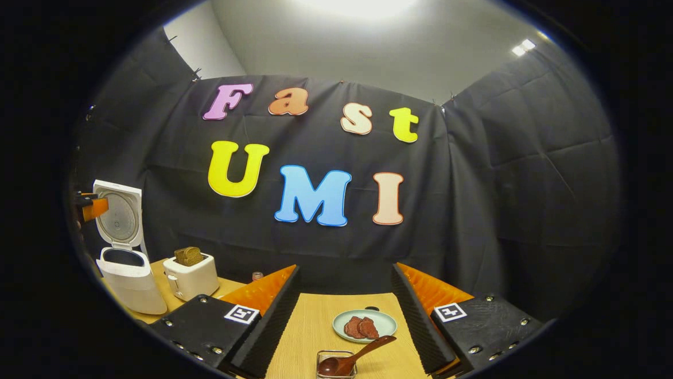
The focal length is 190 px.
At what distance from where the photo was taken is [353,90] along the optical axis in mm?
1055

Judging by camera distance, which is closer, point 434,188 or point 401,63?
point 434,188

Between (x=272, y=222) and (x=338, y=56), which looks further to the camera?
(x=338, y=56)

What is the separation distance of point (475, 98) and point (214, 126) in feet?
5.225

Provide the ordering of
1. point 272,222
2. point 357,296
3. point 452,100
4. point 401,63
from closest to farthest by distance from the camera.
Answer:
point 357,296 → point 272,222 → point 452,100 → point 401,63

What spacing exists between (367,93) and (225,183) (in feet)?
3.457

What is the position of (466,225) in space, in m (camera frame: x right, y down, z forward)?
(0.624, 0.202, 0.718)

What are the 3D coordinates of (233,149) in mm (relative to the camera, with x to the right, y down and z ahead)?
(-538, -232, 833)

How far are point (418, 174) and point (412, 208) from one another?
0.715ft

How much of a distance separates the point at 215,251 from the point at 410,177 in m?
1.116

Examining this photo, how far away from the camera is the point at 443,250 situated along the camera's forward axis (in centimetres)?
79.0

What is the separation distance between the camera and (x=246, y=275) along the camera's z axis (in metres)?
0.732

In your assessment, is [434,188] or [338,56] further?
[338,56]

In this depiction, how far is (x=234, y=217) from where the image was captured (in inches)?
30.83

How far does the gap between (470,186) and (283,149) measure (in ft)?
3.216

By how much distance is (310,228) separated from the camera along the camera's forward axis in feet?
2.702

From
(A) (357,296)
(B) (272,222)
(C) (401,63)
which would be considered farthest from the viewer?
(C) (401,63)

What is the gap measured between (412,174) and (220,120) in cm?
113.8

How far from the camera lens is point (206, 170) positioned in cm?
78.9

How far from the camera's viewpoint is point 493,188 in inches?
25.06

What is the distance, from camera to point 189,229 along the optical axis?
2.381 feet

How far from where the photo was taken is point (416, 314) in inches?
2.87

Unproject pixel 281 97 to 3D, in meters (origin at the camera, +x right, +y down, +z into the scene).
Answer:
(-0.331, -0.614, 0.942)
